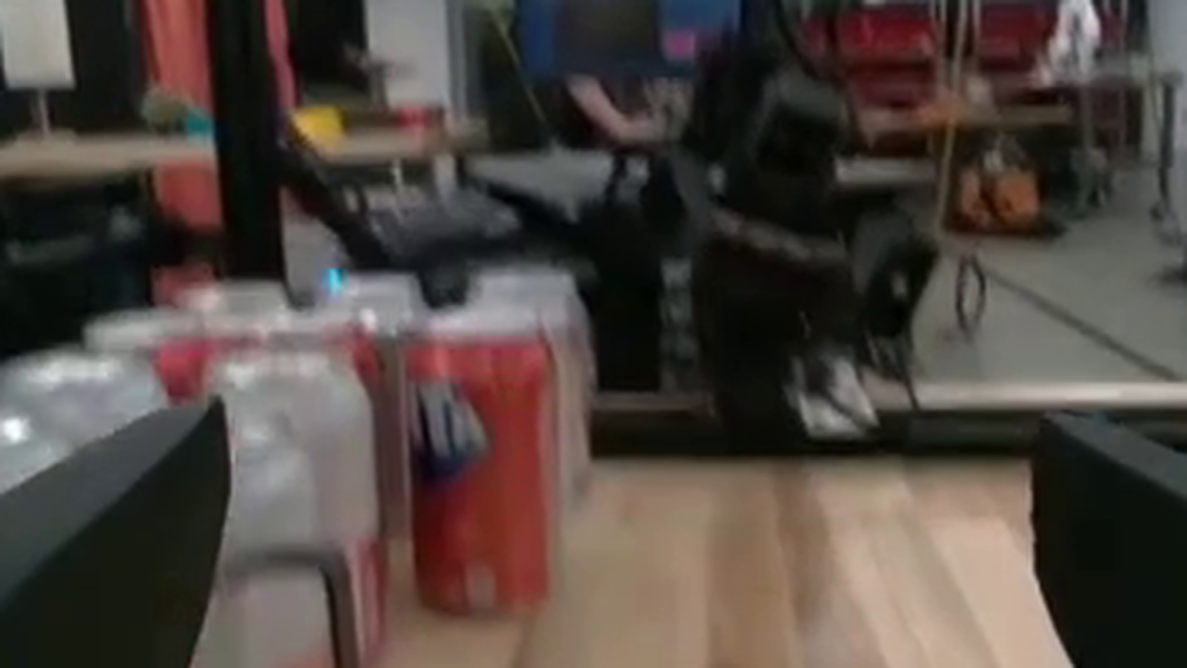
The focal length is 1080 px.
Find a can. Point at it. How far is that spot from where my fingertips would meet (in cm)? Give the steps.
Where the fingertips would meet: at (643, 451), depth ≈ 10.9 cm
Can: at (487, 501), depth ≈ 45.6 cm
Ahead = object depth - fingertip depth = 45.6 - 10.9 = 34.7 cm
Right of the fingertips ≈ -3.2 cm
Down from the fingertips ≈ 8.0 cm
Distance = sqrt(ahead^2 + right^2 + down^2) = sqrt(34.7^2 + (-3.2)^2 + 8.0^2) = 35.8 cm
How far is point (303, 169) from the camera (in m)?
0.787
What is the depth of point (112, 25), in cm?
287.3
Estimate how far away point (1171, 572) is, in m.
0.086
